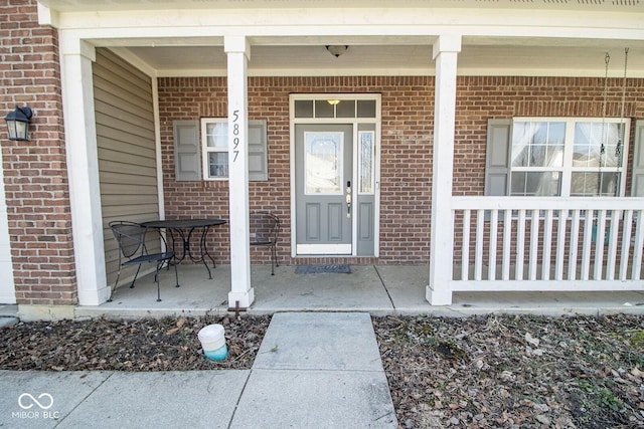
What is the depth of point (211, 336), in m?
2.270
